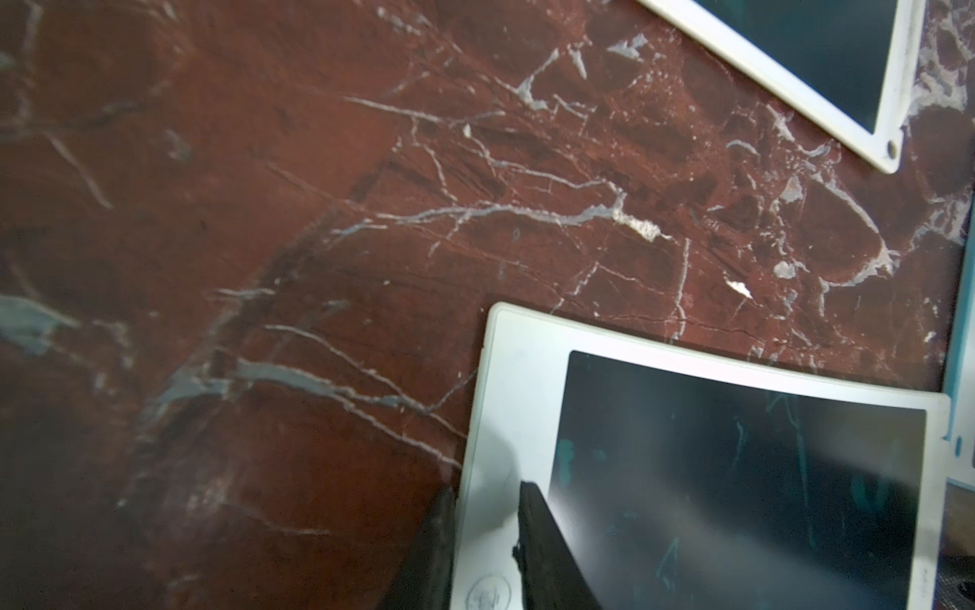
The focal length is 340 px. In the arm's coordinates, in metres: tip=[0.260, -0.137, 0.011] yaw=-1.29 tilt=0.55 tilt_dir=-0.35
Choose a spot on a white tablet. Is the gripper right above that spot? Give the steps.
White tablet: at (736, 484)
Spot straight below the gripper: (484, 492)
Offset right in the image ≈ 0.101 m
Offset up in the image ≈ -0.015 m, after correcting for the viewing angle (in raw pixels, the point is above the landing spot)
Image right, in the arm's axes = (cos(yaw), sin(yaw)) = (cos(-1.29), sin(-1.29)) = (0.277, -0.961)
Image up, in the arm's axes = (-sin(yaw), cos(yaw)) = (0.961, 0.277)
Move = offset right × image right + offset up × image up = 0.101 × (0.277, -0.961) + (-0.015) × (0.961, 0.277) = (0.014, -0.101) m
New position = tip + move = (0.260, -0.137) + (0.014, -0.101) = (0.274, -0.238) m
Distance to move = √(0.014² + (-0.101)²) = 0.102 m
Lined up (within 0.02 m)? 0.102 ≥ 0.02, so no
